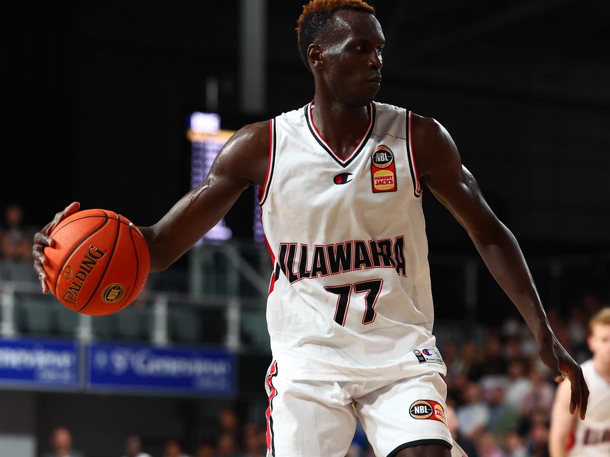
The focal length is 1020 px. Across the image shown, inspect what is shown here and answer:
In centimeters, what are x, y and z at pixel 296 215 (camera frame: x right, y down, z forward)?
(-3, -4, 333)

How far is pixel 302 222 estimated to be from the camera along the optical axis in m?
3.33

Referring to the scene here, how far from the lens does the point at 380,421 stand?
3.22 metres

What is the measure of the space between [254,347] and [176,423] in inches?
157

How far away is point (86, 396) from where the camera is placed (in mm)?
16422

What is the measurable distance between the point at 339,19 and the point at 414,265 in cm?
85

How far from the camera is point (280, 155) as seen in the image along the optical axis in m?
3.40

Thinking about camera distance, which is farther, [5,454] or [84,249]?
[5,454]

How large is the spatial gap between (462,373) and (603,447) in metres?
7.75

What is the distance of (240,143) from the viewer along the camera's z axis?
136 inches

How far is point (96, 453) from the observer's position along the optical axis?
16312 millimetres

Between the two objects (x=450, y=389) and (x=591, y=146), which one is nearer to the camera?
(x=450, y=389)

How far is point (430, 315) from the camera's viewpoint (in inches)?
135

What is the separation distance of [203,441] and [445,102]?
8746 millimetres

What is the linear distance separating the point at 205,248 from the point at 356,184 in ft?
34.1

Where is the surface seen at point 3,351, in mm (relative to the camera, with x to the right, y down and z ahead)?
(-3591, 1471, 12164)

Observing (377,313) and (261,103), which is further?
(261,103)

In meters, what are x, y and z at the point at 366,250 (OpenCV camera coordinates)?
(0.20, 0.07, 3.29)

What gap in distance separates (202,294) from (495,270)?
10.5 meters

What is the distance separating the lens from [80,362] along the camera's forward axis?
1266cm

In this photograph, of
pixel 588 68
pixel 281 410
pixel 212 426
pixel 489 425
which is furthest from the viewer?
pixel 588 68

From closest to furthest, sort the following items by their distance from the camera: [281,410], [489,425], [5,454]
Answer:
[281,410], [489,425], [5,454]

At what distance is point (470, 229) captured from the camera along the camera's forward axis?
3.45 metres
